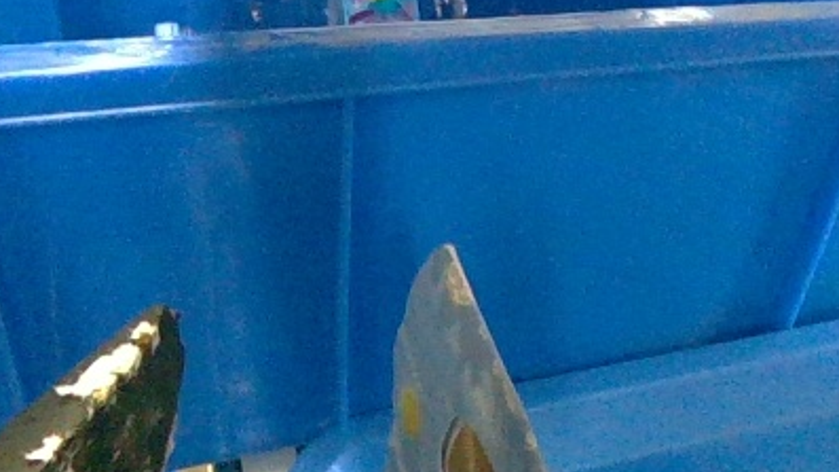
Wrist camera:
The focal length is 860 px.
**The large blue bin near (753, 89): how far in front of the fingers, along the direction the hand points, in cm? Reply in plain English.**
The forward distance from the fingertips along the gripper's axis to the large blue bin near (753, 89) is 18.3 cm.

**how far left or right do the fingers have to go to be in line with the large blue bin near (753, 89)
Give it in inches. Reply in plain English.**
Lining my fingers up with the large blue bin near (753, 89) takes a sideways move of 3.5 in to the right.

